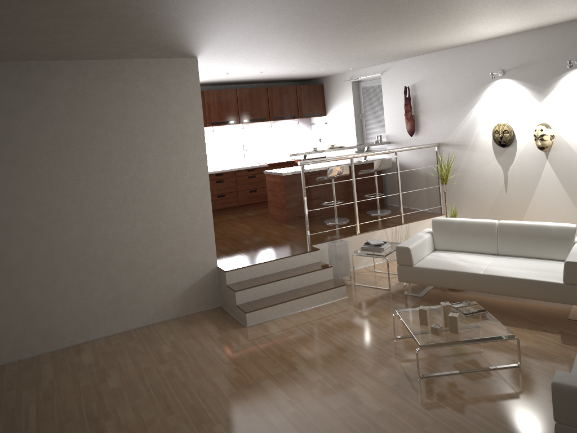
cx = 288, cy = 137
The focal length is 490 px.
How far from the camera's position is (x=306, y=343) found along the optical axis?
445cm

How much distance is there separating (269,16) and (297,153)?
3875mm

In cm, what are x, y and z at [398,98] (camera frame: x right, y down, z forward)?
(174, -62, 785)

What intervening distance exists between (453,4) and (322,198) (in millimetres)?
4406

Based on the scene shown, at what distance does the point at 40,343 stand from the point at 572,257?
499 cm

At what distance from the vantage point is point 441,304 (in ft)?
13.0

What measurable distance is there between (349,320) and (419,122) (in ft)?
11.8

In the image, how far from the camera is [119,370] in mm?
4264

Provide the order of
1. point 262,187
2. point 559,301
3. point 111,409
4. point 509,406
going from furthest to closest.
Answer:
1. point 262,187
2. point 559,301
3. point 111,409
4. point 509,406

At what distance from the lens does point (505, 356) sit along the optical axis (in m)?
3.91

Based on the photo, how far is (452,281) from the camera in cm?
492

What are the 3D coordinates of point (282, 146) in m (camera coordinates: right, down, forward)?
(-0.12, 0.18, 10.01)

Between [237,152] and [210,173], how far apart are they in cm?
92

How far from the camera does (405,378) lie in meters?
3.72

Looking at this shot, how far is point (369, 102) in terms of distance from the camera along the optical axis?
28.7 ft

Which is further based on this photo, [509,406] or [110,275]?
[110,275]

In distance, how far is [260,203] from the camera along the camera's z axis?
29.9ft

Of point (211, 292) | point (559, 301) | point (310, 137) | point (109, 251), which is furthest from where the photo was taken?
point (310, 137)

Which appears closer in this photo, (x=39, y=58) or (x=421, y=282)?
(x=39, y=58)

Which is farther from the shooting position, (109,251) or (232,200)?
(232,200)

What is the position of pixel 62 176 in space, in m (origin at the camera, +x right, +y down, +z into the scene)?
(-2.21, 0.38, 4.84)

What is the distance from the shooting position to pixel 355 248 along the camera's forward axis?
645 centimetres

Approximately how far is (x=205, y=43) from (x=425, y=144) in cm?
409
